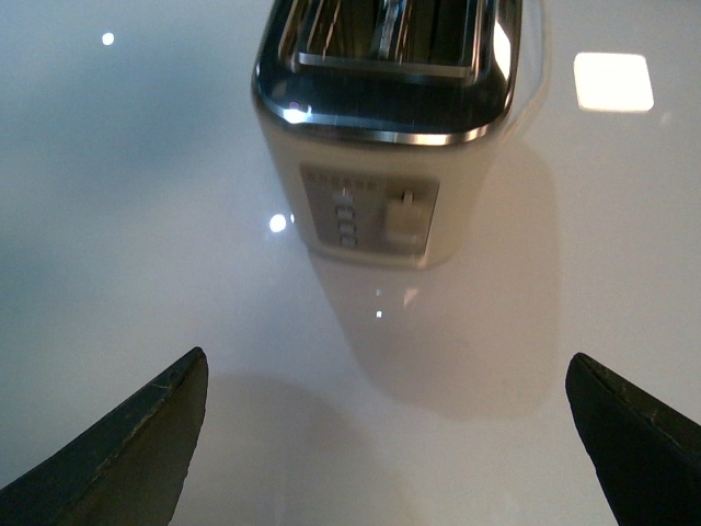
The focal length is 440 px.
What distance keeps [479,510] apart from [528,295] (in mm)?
177

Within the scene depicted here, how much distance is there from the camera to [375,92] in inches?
9.18

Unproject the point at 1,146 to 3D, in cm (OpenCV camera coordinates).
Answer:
(-38.7, -13.5, 47.9)

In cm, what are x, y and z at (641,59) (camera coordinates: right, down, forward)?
(32.9, -23.6, 48.9)

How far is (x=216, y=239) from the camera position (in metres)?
0.416

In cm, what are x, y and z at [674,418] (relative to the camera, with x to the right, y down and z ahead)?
(5.7, 2.6, 7.6)

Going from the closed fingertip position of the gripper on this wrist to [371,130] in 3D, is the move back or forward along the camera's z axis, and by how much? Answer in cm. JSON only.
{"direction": "forward", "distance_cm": 12.7}

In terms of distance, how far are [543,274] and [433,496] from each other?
8.24 inches

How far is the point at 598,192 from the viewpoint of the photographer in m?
0.422

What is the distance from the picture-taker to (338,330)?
1.224 feet

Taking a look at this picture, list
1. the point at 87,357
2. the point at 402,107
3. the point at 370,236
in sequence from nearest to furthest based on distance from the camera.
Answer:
the point at 402,107
the point at 370,236
the point at 87,357

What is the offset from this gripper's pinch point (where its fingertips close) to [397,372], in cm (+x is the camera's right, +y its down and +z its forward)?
(3.0, 6.2, 25.7)

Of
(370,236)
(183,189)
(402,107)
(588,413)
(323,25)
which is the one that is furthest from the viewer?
(183,189)

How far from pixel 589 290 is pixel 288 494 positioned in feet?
0.992

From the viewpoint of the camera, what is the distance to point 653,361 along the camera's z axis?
0.353 m

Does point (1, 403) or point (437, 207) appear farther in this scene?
point (1, 403)

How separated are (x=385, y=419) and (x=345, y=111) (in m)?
0.234

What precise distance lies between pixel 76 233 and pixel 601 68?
1.933ft

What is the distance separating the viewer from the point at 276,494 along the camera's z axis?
325mm

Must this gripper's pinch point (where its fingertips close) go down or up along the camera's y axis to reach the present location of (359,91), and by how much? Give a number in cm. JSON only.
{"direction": "up", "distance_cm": 11.8}

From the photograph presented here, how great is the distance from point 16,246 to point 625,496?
1.692 feet

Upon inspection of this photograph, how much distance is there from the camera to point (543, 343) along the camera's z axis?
363 millimetres

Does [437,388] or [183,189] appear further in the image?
[183,189]

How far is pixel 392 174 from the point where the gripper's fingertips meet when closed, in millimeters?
167

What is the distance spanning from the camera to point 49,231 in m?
0.430

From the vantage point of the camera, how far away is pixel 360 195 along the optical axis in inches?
10.73

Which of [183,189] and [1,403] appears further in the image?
[183,189]
